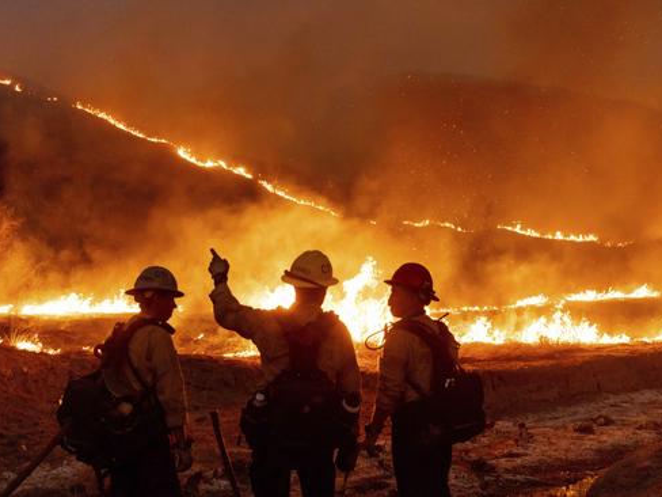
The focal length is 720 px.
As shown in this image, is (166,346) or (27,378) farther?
(27,378)

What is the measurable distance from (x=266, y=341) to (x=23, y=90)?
168 ft

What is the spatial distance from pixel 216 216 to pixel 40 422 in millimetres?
24941

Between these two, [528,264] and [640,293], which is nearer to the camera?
[640,293]

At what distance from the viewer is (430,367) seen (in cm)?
463

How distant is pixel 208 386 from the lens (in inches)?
489

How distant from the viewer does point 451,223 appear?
48218mm

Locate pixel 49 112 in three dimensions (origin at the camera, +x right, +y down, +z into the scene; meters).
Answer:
(-16.79, -8.13, 42.84)

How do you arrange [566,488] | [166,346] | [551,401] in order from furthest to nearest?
[551,401]
[566,488]
[166,346]

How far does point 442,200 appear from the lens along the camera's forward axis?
185ft

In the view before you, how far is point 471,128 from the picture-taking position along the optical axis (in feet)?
234

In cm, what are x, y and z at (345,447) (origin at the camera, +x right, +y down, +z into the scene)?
(9, 129, 468)

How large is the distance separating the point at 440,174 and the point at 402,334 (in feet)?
189

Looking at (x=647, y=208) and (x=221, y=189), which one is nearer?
(x=221, y=189)

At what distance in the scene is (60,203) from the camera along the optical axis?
31.9 m

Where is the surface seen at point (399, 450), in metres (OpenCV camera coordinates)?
(0.45, 1.31, 4.68)

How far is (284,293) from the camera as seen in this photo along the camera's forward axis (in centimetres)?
2240

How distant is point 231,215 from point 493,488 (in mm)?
28138

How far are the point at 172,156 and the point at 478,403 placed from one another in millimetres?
38092

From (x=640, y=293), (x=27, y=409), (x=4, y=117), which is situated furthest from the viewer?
(x=4, y=117)

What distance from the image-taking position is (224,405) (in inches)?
475

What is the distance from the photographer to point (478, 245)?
40281 mm

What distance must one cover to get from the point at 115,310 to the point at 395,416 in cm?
1912
